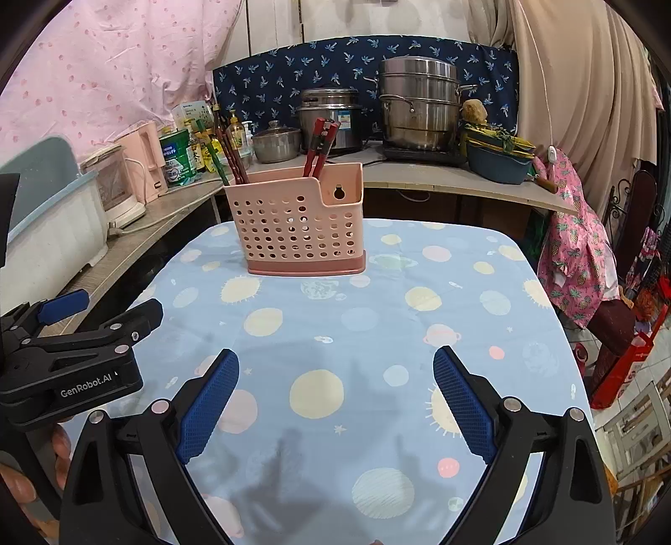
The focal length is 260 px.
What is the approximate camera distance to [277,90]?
95.7cm

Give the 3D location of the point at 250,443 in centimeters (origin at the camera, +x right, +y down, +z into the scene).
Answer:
(-7.9, 14.6, 19.3)

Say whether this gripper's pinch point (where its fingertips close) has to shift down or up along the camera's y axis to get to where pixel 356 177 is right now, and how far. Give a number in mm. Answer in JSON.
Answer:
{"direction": "up", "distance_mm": 182}

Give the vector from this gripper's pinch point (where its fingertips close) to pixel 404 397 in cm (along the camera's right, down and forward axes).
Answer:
(6.2, 7.2, 9.2)

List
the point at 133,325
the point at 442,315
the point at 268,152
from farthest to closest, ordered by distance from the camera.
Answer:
the point at 268,152, the point at 442,315, the point at 133,325

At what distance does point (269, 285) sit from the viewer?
36.8 centimetres

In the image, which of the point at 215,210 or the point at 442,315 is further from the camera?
the point at 215,210

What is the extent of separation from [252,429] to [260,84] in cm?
133.3

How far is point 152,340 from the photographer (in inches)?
11.52

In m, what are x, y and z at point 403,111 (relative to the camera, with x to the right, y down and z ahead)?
(0.203, -0.526, 0.659)

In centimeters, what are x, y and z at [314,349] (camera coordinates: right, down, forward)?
(-2.5, 7.3, 27.6)

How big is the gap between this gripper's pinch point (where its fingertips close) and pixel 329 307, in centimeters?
19.7

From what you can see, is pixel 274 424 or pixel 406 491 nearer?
pixel 406 491

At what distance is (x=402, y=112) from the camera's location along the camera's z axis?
0.666 m

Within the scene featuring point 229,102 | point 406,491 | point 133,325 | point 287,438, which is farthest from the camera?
point 229,102

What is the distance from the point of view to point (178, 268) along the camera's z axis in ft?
1.402

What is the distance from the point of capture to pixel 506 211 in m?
0.683

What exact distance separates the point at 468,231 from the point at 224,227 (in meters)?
0.526

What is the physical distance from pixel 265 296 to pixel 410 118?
695 mm

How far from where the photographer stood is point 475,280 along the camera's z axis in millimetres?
341

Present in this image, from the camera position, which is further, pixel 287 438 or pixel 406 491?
pixel 287 438

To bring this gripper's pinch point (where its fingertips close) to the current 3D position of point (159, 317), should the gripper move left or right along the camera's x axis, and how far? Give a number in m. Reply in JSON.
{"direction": "left", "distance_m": 0.117}

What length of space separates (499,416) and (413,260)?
0.340m

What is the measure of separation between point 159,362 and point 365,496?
281 millimetres

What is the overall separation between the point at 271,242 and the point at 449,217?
2.014ft

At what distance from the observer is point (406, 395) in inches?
8.77

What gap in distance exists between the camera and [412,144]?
0.732 metres
